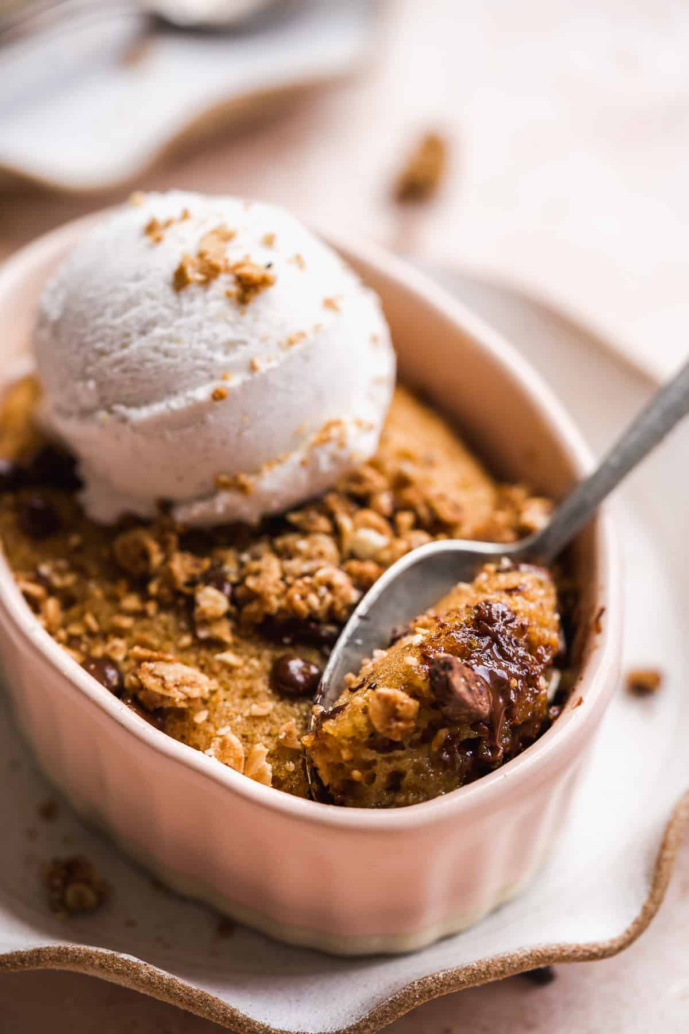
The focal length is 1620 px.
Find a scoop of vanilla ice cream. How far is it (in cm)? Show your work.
Position in the image: (211, 362)
Edges: (37, 328), (390, 393)
Apparent size = sqrt((390 - 37)^2 + (393 - 328)^2) = 359 px
Physical size ≈ 5.1 cm
Depth = focal length * physical size / apparent size = 1620 * 5.1 / 359 = 23.0 cm
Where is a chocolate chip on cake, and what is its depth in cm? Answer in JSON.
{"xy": [459, 690], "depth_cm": 19.5}
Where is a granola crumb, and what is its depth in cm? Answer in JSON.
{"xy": [170, 685], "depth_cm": 21.3}
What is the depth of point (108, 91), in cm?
33.8
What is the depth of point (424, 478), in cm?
24.1
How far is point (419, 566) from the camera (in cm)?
22.7
